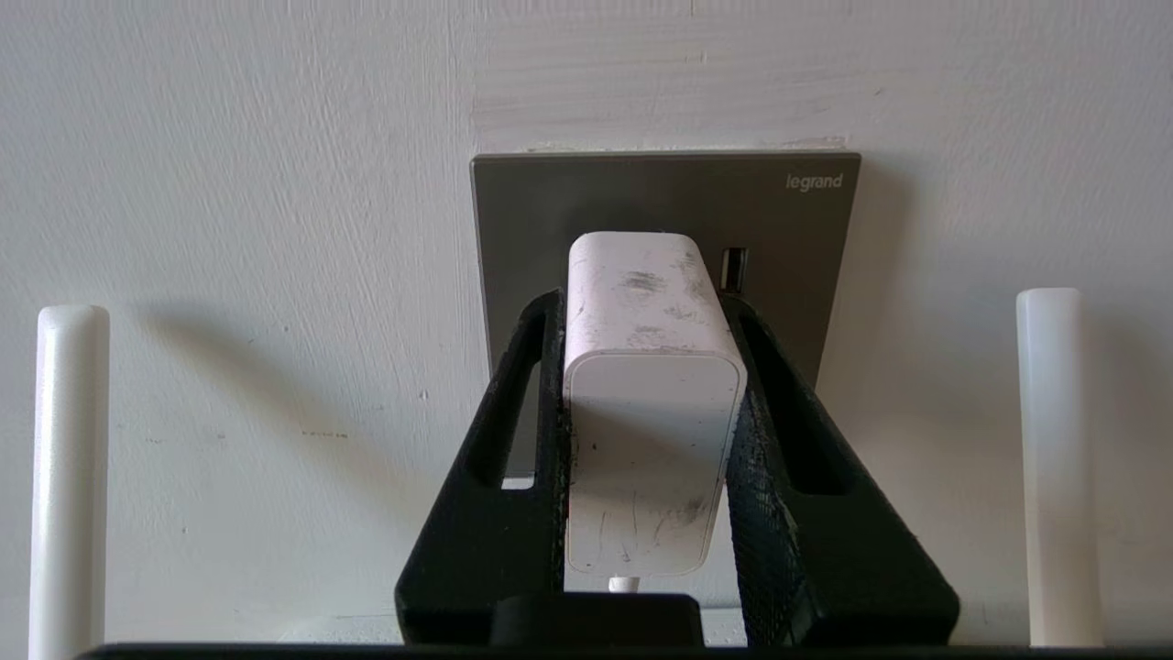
Looking at the gripper camera image, is the adapter near x=646, y=412 narrower than 0.07m?
1) No
2) Yes
2
vertically in the picture, does the adapter near x=646, y=412 go down or up to reach the wall socket near x=660, y=196?
1) up
2) down
1
